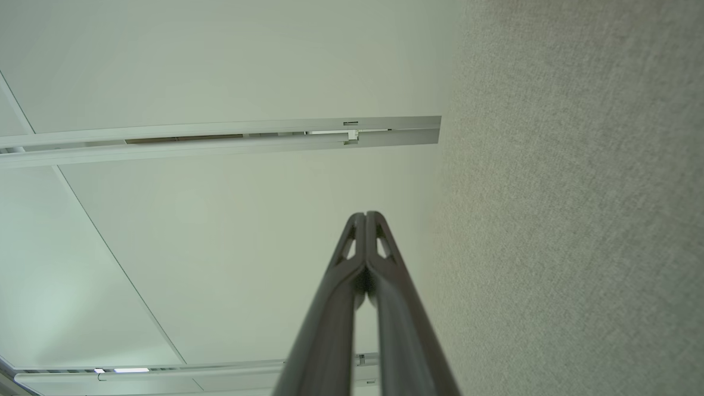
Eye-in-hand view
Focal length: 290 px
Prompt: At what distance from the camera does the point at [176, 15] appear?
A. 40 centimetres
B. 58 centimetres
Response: B

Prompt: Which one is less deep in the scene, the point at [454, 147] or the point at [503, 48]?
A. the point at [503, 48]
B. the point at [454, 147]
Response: A

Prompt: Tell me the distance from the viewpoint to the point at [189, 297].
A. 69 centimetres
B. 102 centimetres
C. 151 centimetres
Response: B

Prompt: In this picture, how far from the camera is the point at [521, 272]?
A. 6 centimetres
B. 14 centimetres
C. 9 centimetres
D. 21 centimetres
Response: D

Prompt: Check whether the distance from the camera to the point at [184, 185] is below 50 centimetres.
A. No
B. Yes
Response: A

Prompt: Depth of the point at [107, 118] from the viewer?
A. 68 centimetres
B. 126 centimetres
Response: A

